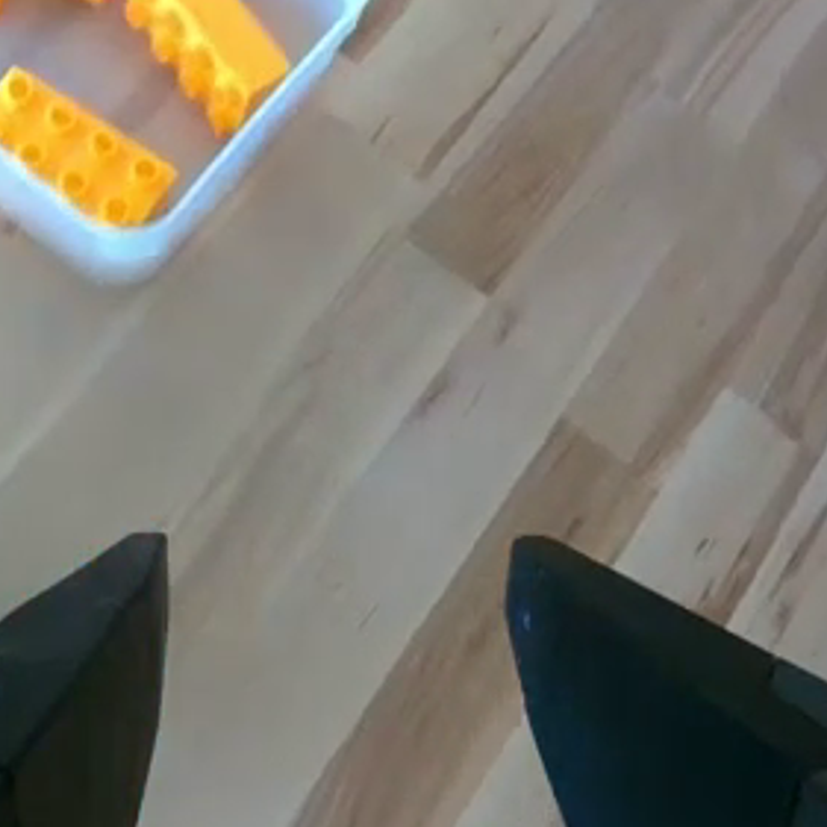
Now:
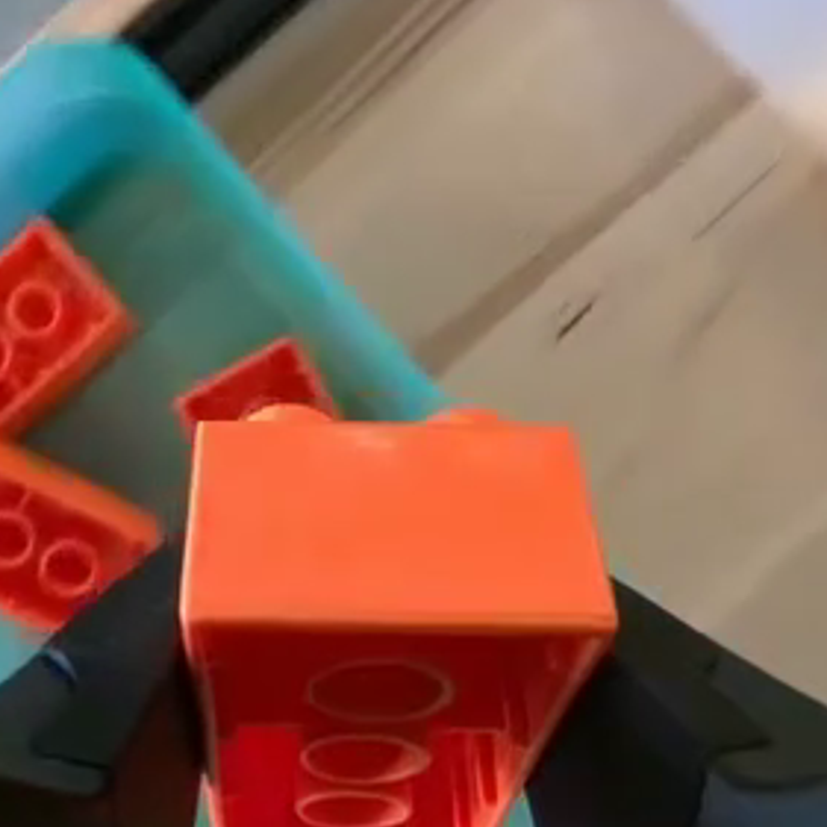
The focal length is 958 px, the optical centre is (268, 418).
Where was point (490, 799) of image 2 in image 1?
moved
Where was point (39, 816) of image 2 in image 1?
on the gripper
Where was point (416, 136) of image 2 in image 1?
out of view
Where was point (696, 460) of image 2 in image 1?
out of view
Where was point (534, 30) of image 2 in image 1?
out of view
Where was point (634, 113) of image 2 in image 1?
out of view
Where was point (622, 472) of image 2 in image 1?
out of view
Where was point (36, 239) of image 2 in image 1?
out of view
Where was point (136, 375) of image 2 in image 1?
out of view
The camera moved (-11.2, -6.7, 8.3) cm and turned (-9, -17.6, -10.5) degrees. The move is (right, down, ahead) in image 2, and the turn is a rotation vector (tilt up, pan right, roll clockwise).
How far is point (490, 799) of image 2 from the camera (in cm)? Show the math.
Same point in image 1: it moved, so can't triangulate
Estimated depth ≈ 9.0 cm
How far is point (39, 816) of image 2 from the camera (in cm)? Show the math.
Same point in image 1: it moves with the camera, so can't triangulate
Estimated depth ≈ 4.7 cm
